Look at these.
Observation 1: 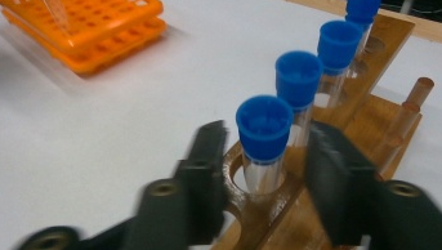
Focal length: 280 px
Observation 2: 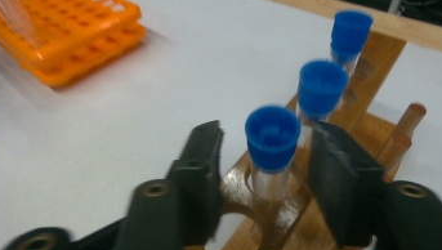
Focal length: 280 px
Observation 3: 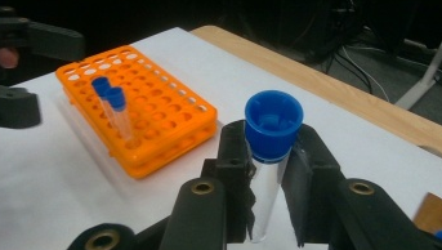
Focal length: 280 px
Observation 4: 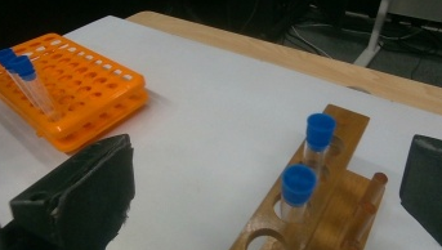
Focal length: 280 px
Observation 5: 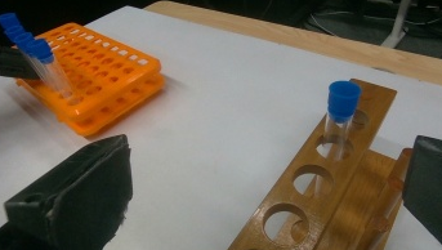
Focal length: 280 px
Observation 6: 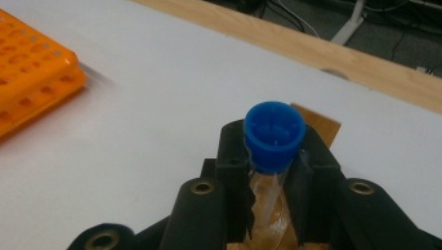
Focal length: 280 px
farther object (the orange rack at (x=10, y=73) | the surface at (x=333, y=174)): the orange rack at (x=10, y=73)
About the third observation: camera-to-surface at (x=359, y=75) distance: 1621 millimetres
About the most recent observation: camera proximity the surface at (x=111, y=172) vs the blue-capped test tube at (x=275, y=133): the blue-capped test tube at (x=275, y=133)
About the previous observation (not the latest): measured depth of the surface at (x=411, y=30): 1571 millimetres
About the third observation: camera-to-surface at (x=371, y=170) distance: 327 millimetres
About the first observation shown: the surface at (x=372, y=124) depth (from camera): 216 millimetres
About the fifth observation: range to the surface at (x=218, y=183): 265 millimetres
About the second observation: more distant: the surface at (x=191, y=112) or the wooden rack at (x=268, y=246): the surface at (x=191, y=112)
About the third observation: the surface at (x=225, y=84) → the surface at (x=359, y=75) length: 1427 millimetres
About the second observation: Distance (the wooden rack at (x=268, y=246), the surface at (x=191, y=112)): 182 millimetres
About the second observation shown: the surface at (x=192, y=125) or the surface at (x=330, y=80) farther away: the surface at (x=192, y=125)
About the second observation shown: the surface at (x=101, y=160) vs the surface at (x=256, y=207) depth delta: 130 millimetres
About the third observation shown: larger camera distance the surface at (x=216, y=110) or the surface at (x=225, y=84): the surface at (x=225, y=84)
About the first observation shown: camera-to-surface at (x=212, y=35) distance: 365 millimetres
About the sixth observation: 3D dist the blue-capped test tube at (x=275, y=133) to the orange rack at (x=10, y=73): 291 millimetres
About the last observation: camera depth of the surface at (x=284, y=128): 84 millimetres
